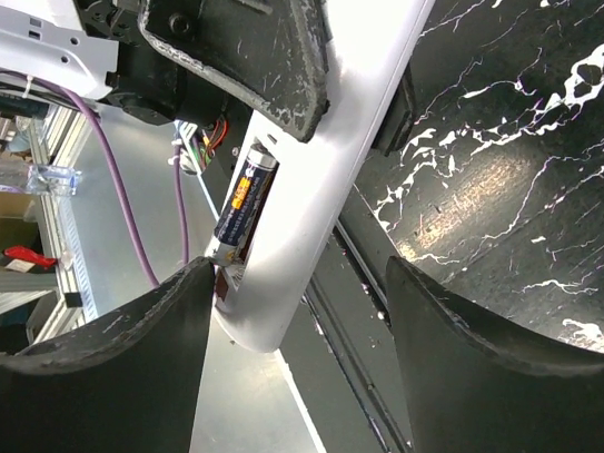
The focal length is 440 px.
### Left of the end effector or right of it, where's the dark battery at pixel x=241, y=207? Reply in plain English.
To reach the dark battery at pixel x=241, y=207, the hand has to go left.

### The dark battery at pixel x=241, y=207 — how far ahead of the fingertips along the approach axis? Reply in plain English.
The approach depth from the fingertips to the dark battery at pixel x=241, y=207 is about 7 millimeters.

